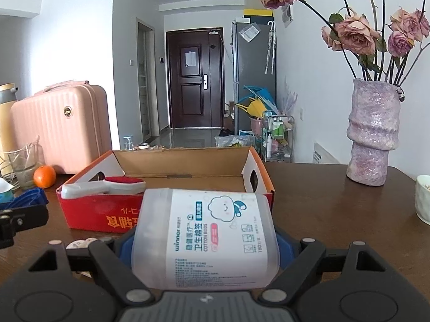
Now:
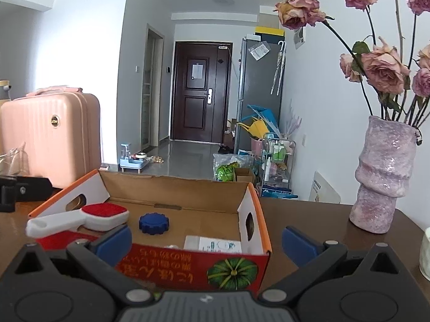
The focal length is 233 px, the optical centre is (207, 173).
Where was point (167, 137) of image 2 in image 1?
[167, 126]
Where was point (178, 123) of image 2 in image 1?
[176, 111]
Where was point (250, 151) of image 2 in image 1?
[250, 131]
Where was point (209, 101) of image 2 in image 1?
[205, 87]
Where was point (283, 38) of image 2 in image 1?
[272, 18]
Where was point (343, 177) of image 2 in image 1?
[341, 145]
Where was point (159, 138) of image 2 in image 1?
[159, 128]
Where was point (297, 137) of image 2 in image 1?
[295, 112]
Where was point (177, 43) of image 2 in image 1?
[168, 33]
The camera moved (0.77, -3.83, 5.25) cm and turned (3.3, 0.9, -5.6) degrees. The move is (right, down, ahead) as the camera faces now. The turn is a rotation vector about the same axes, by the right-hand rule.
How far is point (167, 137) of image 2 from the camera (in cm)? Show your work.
Same point in image 1: (167, 126)
Lens distortion: small
With the camera's turn undone = (167, 126) rotated by (-3.3, -0.9, 5.6) degrees = (168, 136)
Parallax in x = 168 − 167 = 1 px, too small to triangulate
Depth ≈ 486.0 cm
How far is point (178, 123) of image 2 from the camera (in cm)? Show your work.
Same point in image 1: (176, 111)
Lens distortion: small
With the camera's turn undone = (176, 111) rotated by (-3.3, -0.9, 5.6) degrees = (178, 122)
Parallax in y = 122 − 123 = -1 px, too small to triangulate
Depth ≈ 476.2 cm
